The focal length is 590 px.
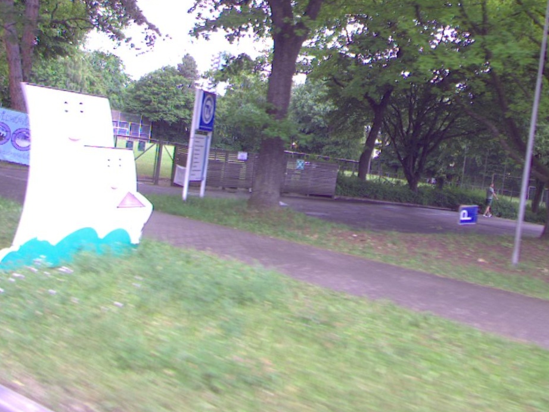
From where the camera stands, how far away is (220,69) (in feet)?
89.9

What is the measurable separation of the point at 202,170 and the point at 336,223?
3.97 metres

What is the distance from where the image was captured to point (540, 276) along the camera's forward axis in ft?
37.1

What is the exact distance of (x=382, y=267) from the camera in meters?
10.2

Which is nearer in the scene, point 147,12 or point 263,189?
point 263,189

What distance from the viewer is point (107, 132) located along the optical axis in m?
6.79

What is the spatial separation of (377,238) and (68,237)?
8.18 meters

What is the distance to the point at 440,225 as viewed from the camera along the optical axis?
65.1 feet

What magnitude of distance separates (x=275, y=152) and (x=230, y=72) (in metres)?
8.69

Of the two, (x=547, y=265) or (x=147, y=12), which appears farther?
(x=147, y=12)

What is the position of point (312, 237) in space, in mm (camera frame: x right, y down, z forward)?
(845, 650, 12960)

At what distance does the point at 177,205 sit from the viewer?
47.9ft

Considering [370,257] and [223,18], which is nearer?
[370,257]

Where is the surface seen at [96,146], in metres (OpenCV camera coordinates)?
(-1.93, -0.63, 6.73)

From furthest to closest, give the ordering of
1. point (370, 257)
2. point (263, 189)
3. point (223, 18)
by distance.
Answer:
point (263, 189)
point (223, 18)
point (370, 257)

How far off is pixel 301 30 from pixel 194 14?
5476 mm

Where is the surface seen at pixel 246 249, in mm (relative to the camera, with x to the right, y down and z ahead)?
(-455, 705, 10255)

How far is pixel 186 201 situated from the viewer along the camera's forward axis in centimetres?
1542

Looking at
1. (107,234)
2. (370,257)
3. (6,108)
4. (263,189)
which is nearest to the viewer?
(107,234)

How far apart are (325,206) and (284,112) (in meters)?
8.22

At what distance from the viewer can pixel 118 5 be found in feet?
75.5

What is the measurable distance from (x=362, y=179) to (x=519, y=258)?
16785mm

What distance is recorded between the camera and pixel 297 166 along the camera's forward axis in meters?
26.4
